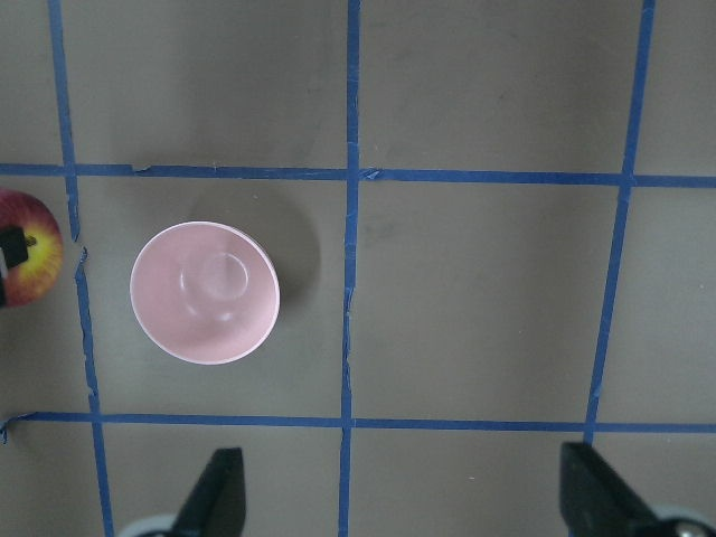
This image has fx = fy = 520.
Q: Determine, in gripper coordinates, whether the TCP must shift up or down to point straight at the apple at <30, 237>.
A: up
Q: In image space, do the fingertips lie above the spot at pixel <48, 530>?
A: Yes.
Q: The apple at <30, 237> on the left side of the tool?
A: Yes.
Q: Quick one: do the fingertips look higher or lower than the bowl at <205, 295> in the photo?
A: Lower.
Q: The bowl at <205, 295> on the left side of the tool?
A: Yes.
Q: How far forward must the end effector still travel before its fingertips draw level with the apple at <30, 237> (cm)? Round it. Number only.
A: 19
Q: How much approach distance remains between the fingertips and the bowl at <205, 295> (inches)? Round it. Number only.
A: 12
